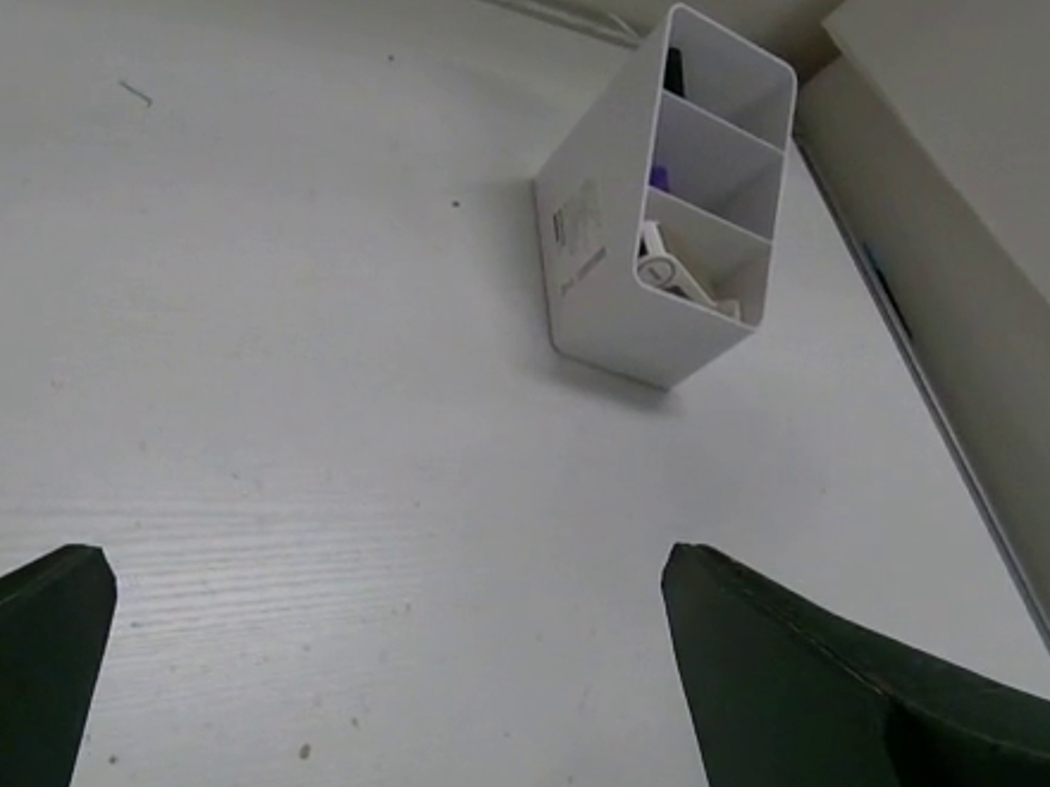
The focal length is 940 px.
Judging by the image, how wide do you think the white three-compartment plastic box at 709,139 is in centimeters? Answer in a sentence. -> From the image, the width of the white three-compartment plastic box at 709,139 is estimated at 14.1 centimetres.
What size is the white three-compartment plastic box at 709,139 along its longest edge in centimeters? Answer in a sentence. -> In the real world, the longest dimension of the white three-compartment plastic box at 709,139 is about 20.0 centimetres.
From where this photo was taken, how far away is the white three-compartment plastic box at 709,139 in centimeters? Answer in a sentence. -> Measured from the camera, the white three-compartment plastic box at 709,139 is 51.6 centimetres away.
